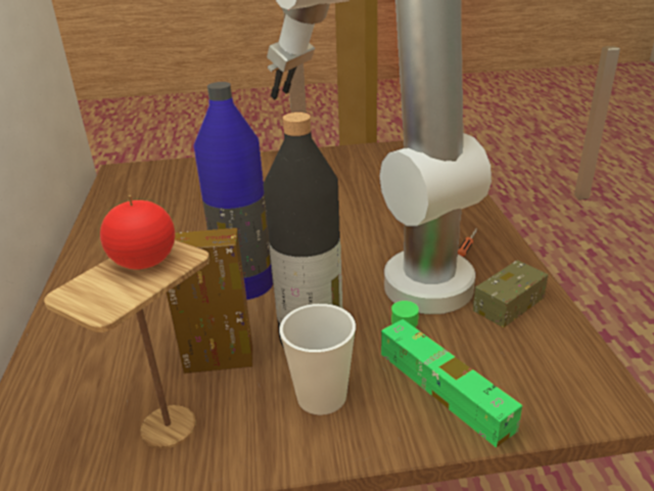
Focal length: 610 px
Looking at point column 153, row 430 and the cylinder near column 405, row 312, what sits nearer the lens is point column 153, row 430.
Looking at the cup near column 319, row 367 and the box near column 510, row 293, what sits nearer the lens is the cup.
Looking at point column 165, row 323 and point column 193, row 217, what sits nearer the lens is point column 165, row 323.
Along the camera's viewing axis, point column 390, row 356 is 77.7 centimeters out.
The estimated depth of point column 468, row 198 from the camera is 80.6 centimeters.
